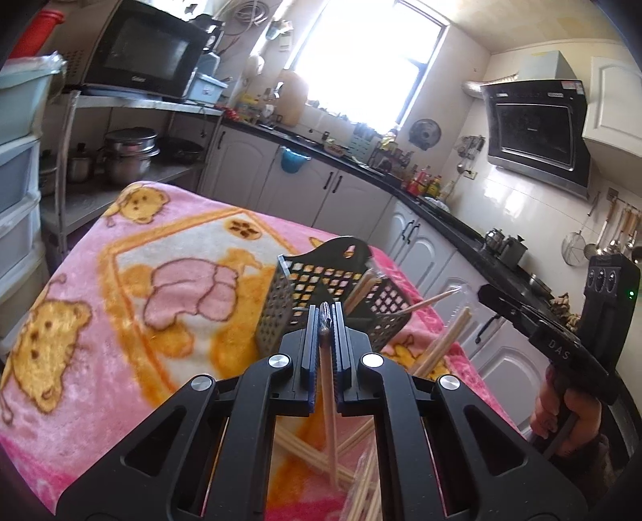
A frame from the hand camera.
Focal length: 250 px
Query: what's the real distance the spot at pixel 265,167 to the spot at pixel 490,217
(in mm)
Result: 1527 mm
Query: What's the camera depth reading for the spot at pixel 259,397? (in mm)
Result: 60 mm
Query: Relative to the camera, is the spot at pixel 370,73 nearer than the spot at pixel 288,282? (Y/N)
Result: N
